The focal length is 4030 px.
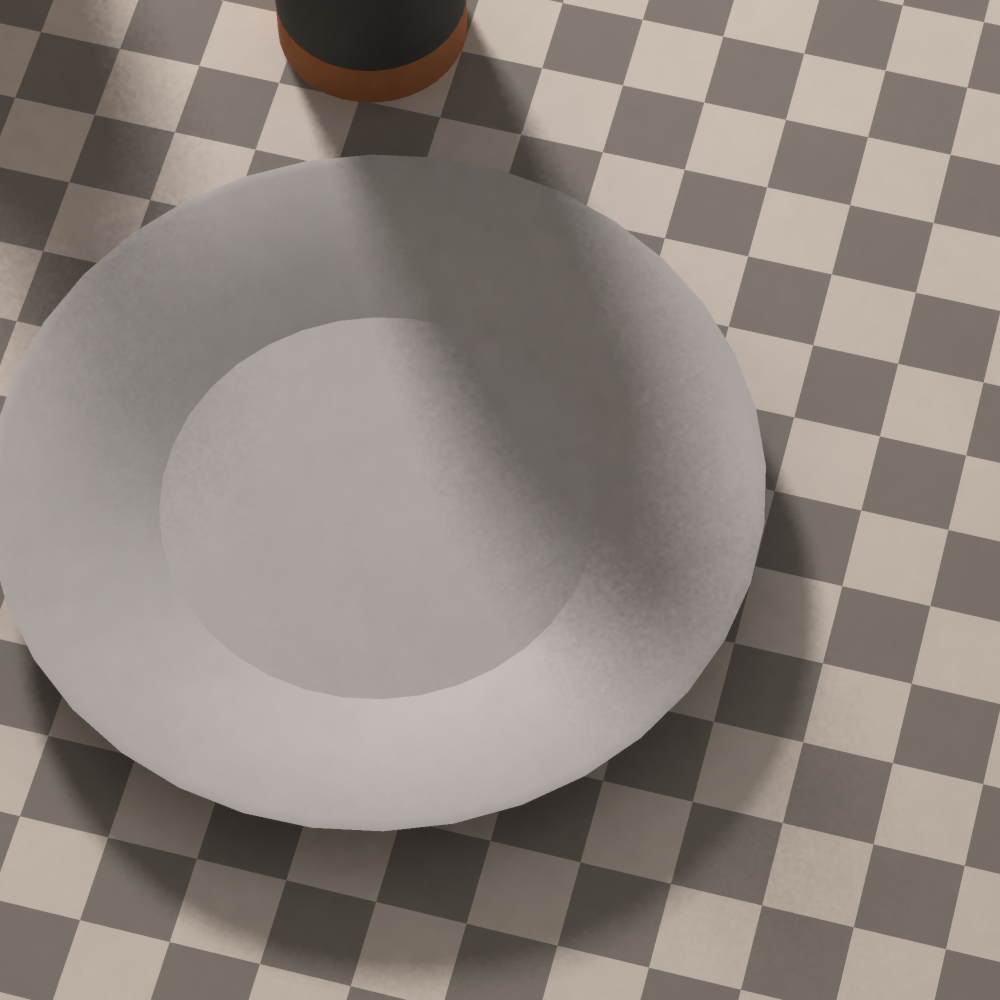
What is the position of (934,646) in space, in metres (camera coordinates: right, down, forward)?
(0.111, 0.037, 1.026)

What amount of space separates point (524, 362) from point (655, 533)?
0.212 feet

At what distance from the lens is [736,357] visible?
1.07 meters

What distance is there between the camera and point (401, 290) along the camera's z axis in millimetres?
1072

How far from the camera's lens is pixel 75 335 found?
1.05m

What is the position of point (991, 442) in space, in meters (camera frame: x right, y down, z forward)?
(0.129, -0.015, 1.056)

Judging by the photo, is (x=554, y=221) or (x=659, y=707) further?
(x=554, y=221)

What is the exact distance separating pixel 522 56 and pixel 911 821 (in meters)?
0.25

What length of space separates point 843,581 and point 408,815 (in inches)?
5.28

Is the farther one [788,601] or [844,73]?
[844,73]

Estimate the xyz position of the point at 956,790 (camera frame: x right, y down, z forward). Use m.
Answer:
(0.114, 0.072, 1.006)

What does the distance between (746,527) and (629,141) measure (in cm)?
13.5

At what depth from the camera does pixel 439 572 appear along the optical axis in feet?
3.39

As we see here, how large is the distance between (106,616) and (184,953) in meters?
0.09

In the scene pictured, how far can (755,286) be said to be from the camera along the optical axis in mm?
1080

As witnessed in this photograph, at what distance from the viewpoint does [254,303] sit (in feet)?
3.50

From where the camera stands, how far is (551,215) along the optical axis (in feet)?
3.52

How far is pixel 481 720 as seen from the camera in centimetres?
100.6

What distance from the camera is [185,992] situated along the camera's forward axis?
981mm

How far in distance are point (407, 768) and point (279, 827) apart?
0.118 feet
